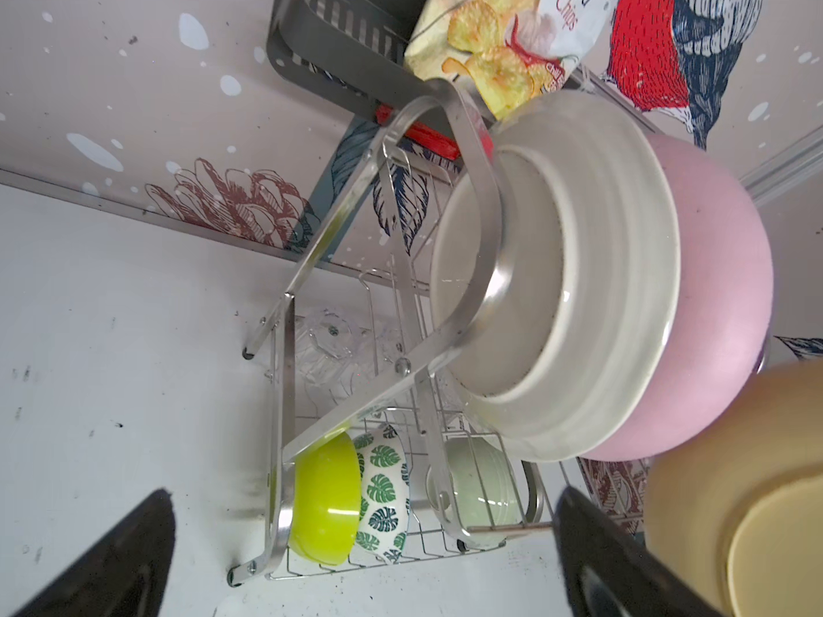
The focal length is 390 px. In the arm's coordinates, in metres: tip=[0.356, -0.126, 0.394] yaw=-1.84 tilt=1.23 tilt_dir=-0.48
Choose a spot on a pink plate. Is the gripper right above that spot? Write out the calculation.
Pink plate: at (724, 309)
Going straight down, the gripper lands at: (137, 604)
Offset right in the image: about 0.151 m
Offset up in the image: about 0.078 m
Image right, in the arm's axes = (cos(yaw), sin(yaw)) = (cos(-1.84), sin(-1.84)) = (-0.266, -0.964)
Image up, in the arm's axes = (-sin(yaw), cos(yaw)) = (0.964, -0.266)
Move = offset right * image right + offset up * image up = 0.151 * (-0.266, -0.964) + 0.078 * (0.964, -0.266) = (0.035, -0.166) m
Goal = tip + move = (0.356, -0.126) + (0.035, -0.166) = (0.391, -0.292) m
Length of the move = sqrt(0.035^2 + (-0.166)^2) = 0.170 m
Lined up (within 0.02 m)? 0.170 >= 0.02, so no
